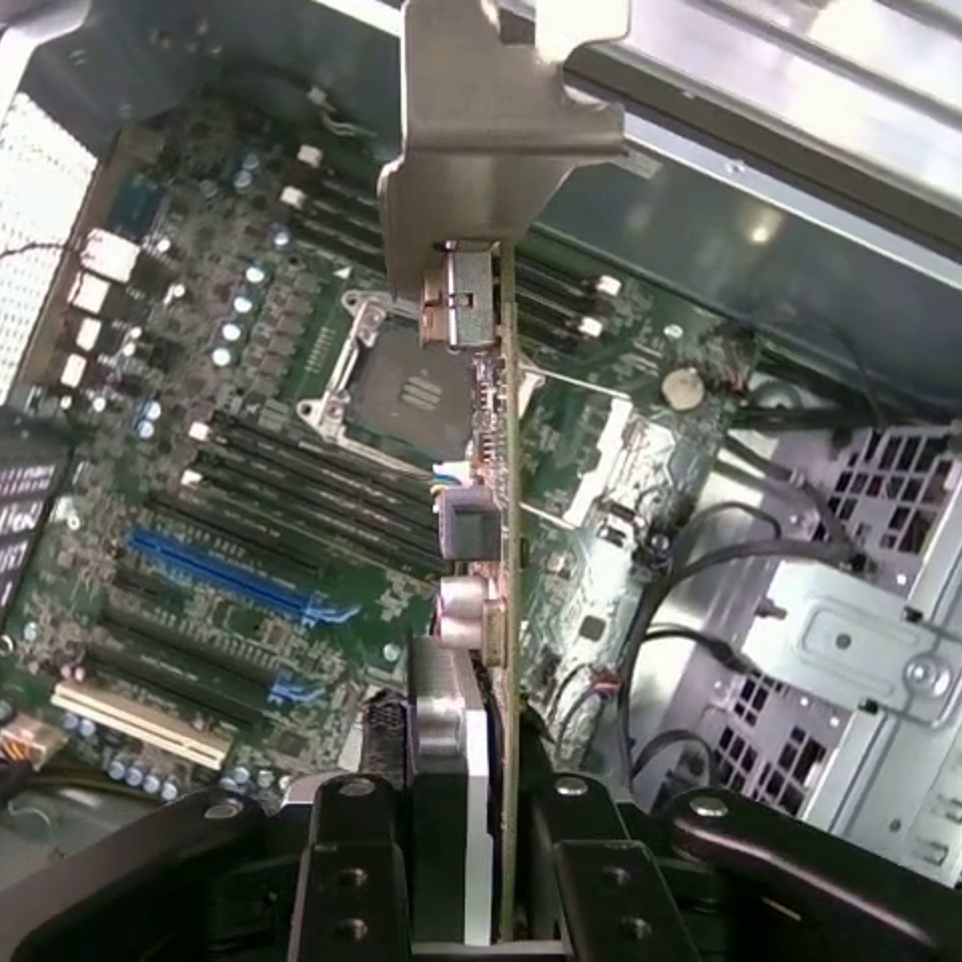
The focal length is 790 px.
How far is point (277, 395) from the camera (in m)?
0.373
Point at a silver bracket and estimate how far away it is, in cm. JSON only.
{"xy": [494, 129], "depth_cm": 9.3}
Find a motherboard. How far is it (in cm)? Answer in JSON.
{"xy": [245, 552], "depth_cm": 37.6}
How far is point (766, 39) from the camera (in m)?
0.378
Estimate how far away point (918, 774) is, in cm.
30.8
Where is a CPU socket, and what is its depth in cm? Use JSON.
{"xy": [397, 399], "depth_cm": 37.2}
